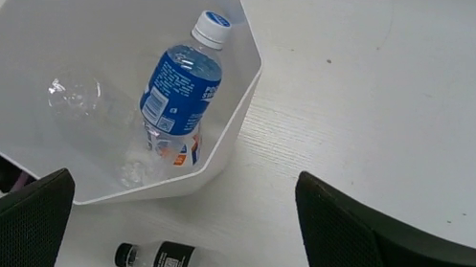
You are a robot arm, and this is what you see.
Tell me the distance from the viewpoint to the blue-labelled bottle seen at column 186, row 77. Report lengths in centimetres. Roughly 33.2 cm
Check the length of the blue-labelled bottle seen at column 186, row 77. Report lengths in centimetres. Roughly 12.2 cm
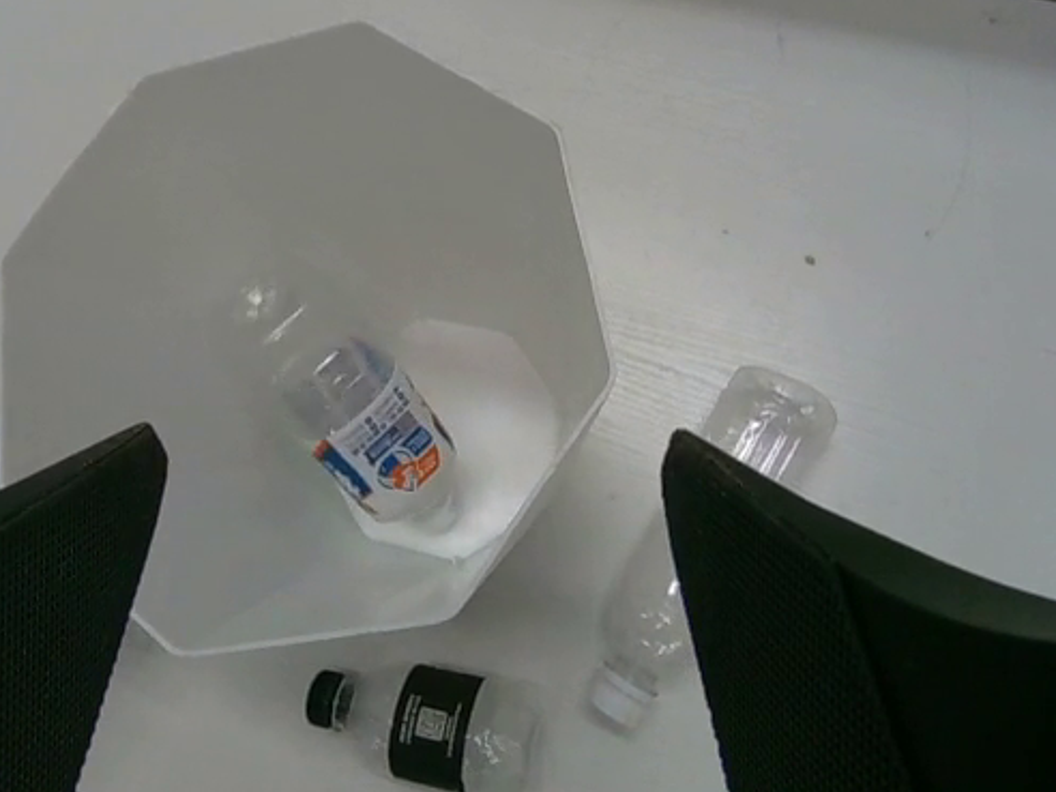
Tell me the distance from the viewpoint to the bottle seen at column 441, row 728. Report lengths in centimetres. Roughly 45.0 cm
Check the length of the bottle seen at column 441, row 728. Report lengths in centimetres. Roughly 13.3 cm
